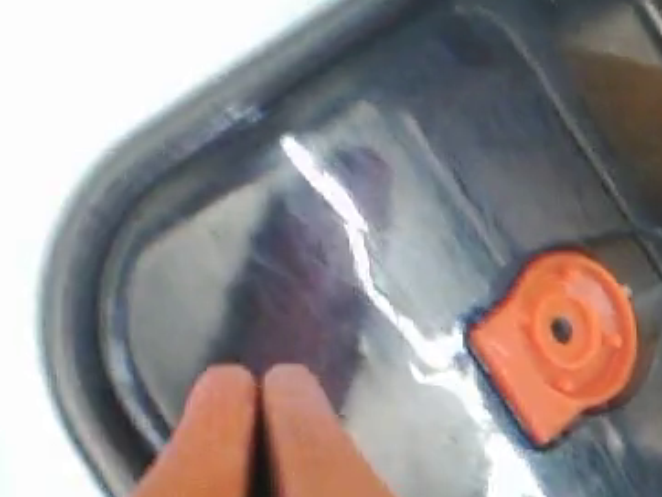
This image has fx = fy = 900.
Operator: In this image, which is closer: the spot at pixel (286, 384) or the spot at pixel (92, 298)? Reply in plain English.
Robot: The spot at pixel (286, 384) is closer.
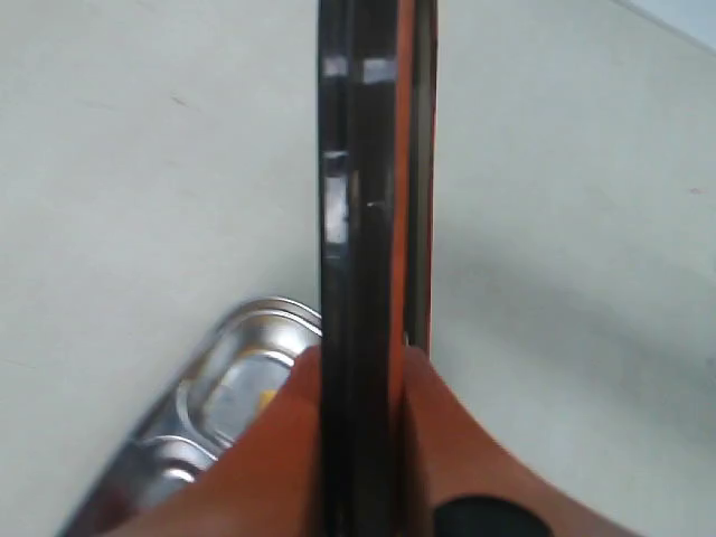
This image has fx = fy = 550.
Operator: In this image, which is closer: the spot at pixel (693, 17) or the spot at pixel (621, 423)? Reply in plain English.
Robot: The spot at pixel (621, 423) is closer.
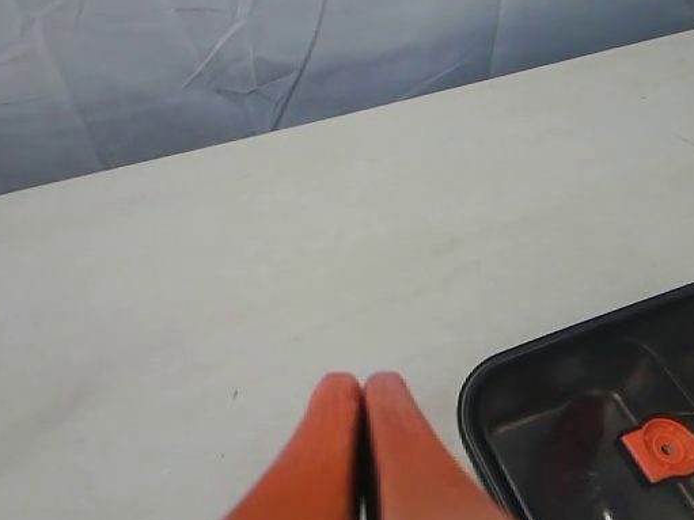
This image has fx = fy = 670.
Operator: In this image, which is closer: the spot at pixel (393, 492) or the spot at pixel (334, 304)? Reply in plain English.
Robot: The spot at pixel (393, 492) is closer.
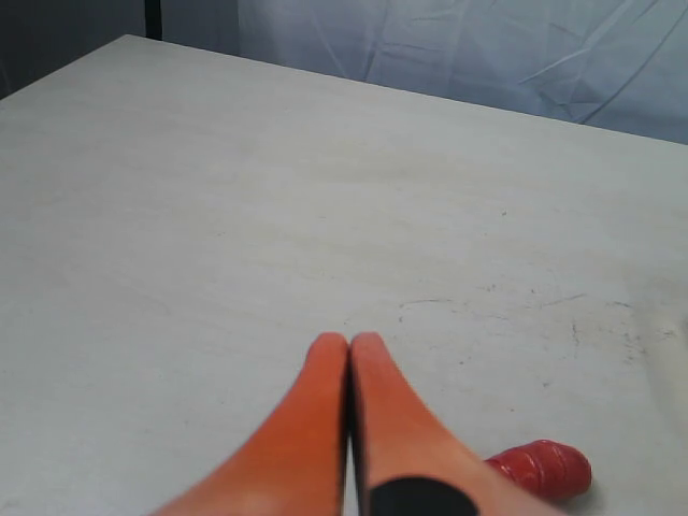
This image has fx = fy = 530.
Operator: In this image, which is closer: the spot at pixel (547, 459) or the spot at pixel (277, 191)? Reply in plain English.
Robot: The spot at pixel (547, 459) is closer.
